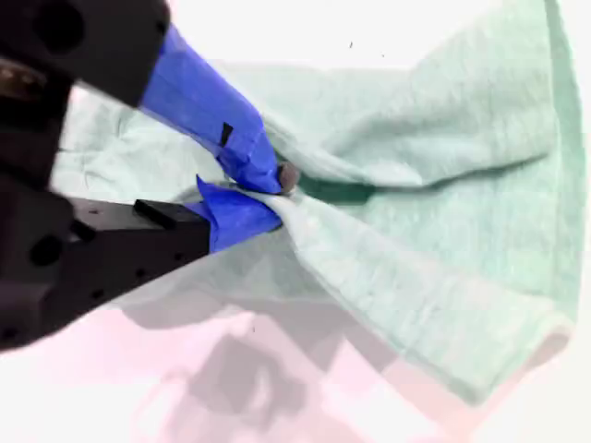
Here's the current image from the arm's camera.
- Depth of the point at x=120, y=425 from the viewer (cm)?
= 21.0
- When you look at this picture and think about how far things are from the camera, which would you say is nearer, the point at x=12, y=365 or the point at x=373, y=15?
= point at x=373, y=15
- Checking: how far is the point at x=314, y=380 from my camera right now (cm)?
= 17.3
- The point at x=187, y=326 is how far from the camera (cm)?
= 20.9
- Looking at this photo, what's the depth of the point at x=353, y=339 (cm)?
= 17.0
